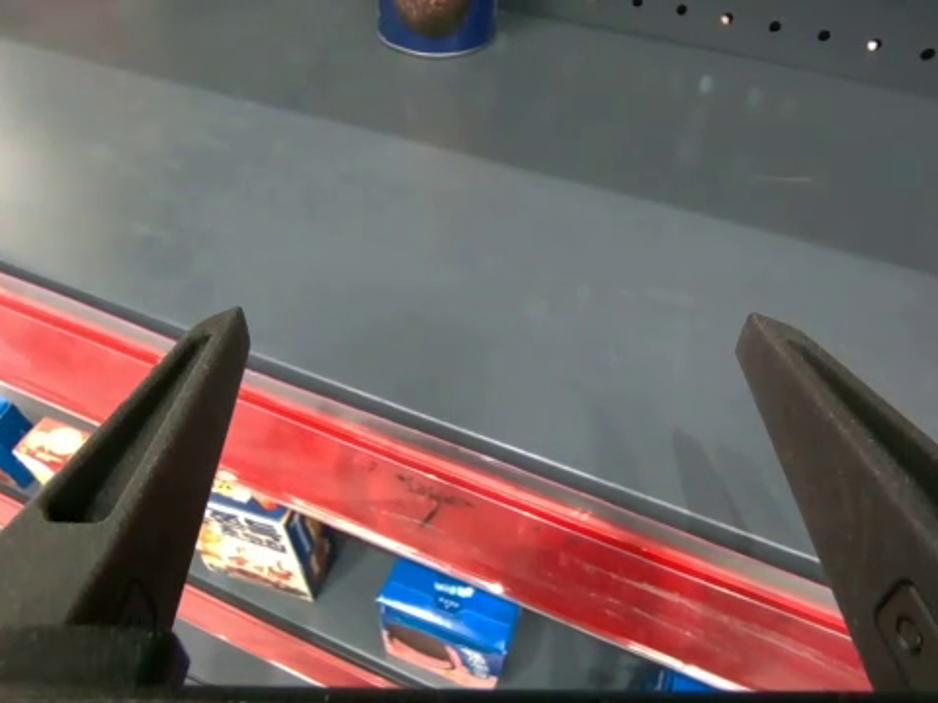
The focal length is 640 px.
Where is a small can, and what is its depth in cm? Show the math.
Position in the image: (413, 30)
Endpoints: (380, 28), (495, 28)
Size in pixels = 495 - 380 = 115 px
True size: about 6.9 cm
Depth = focal length * true size / size in pixels = 640 * 6.9 / 115 = 38.4 cm
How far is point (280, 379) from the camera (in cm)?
23.8
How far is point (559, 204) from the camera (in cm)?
29.5
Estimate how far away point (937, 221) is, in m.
0.292
